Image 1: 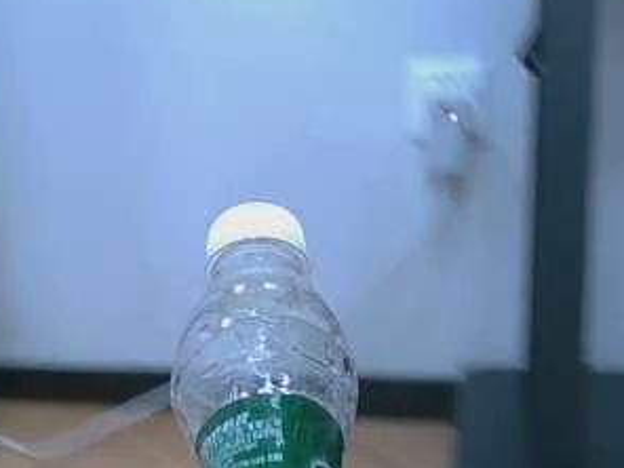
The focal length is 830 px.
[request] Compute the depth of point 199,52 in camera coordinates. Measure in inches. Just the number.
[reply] 39.0
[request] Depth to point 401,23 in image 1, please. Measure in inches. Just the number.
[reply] 37.4
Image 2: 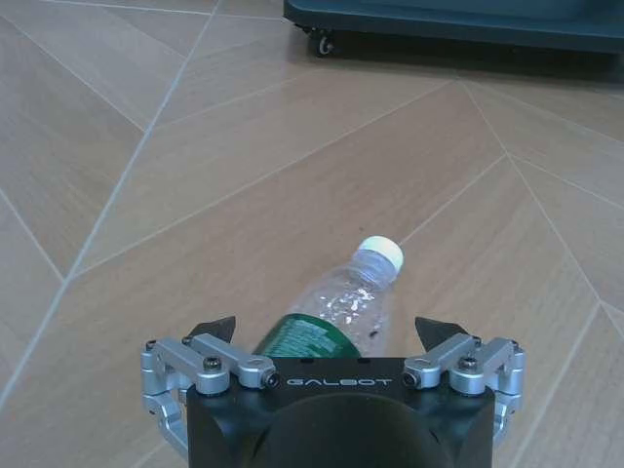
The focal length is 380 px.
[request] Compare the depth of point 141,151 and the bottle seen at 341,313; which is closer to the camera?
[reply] bottle seen at 341,313
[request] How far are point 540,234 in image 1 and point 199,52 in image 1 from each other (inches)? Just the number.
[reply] 19.4
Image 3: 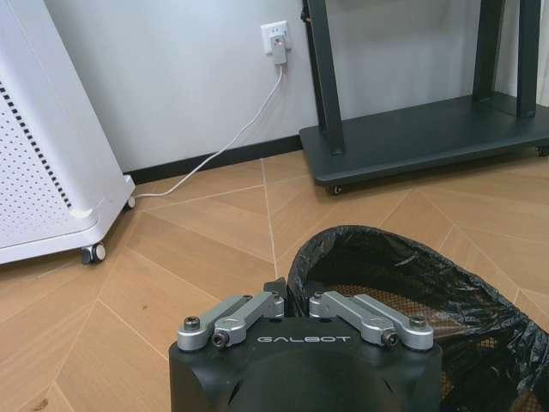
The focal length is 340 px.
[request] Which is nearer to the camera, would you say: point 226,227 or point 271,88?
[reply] point 226,227
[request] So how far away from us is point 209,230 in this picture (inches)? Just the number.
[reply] 35.5
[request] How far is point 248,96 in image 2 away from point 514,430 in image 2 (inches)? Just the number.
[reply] 16.8
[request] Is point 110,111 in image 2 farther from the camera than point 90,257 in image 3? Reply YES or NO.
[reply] NO
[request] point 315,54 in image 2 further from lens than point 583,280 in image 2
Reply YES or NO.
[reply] YES
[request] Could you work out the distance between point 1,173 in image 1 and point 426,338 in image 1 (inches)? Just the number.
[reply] 23.1
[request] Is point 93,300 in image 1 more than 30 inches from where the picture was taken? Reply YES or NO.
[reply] YES
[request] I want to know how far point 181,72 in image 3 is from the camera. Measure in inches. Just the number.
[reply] 43.7
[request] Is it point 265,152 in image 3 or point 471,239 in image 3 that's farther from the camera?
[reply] point 265,152 in image 3
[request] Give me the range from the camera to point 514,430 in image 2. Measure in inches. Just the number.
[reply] 8.6
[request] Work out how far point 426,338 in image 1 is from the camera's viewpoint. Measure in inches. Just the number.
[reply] 40.0
